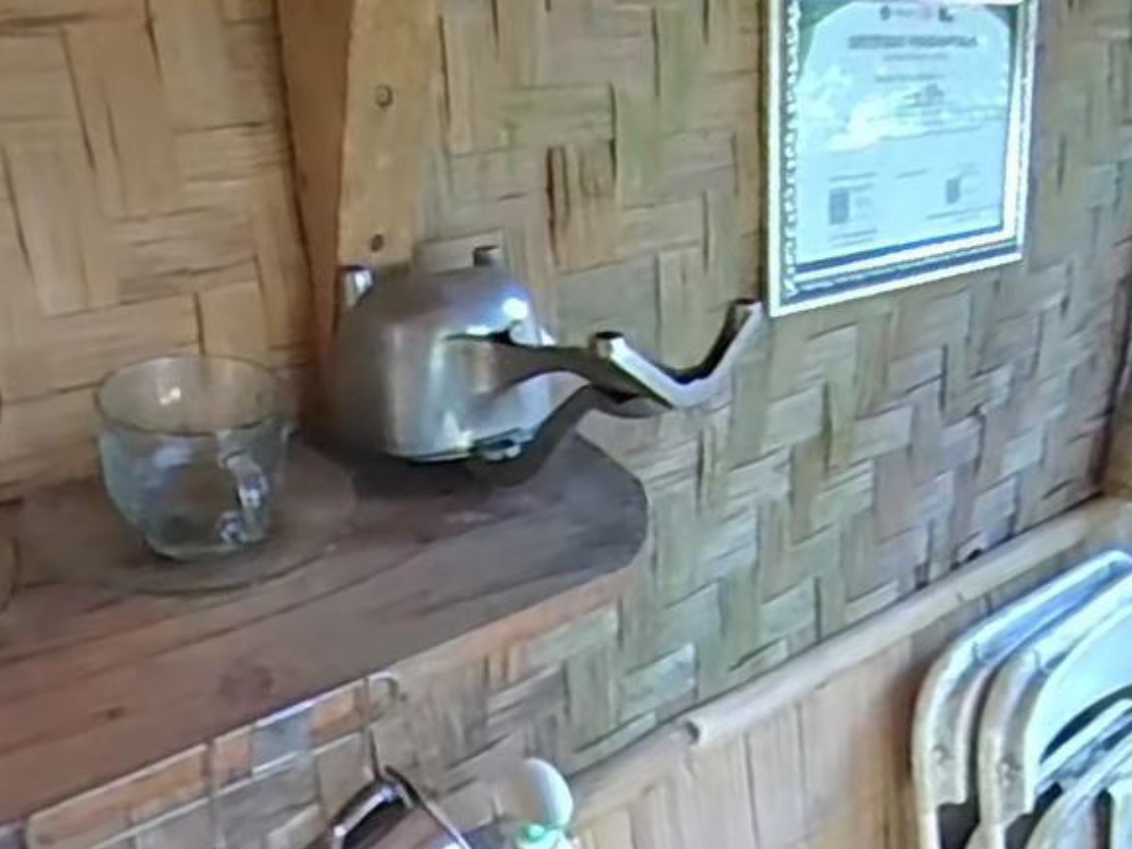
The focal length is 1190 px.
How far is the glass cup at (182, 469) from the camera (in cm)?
53.6
